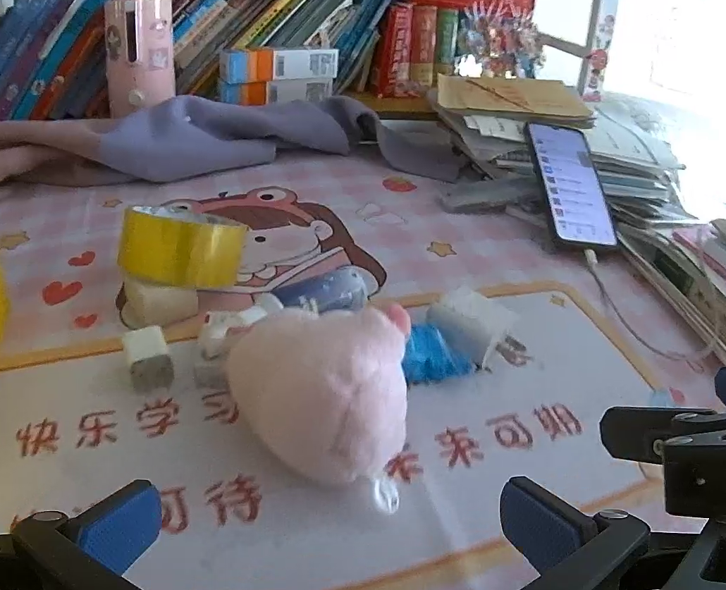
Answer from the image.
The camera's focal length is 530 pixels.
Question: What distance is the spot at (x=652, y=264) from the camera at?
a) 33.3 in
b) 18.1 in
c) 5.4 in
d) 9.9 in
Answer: b

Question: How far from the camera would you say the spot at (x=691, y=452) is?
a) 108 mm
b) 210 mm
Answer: a

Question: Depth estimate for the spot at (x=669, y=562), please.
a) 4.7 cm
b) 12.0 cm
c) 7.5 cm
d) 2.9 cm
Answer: c

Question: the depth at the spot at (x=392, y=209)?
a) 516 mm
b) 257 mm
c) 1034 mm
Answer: a

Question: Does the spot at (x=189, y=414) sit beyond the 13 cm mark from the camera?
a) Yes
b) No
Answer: a

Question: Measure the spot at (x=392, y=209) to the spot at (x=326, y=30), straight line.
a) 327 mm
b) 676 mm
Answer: a

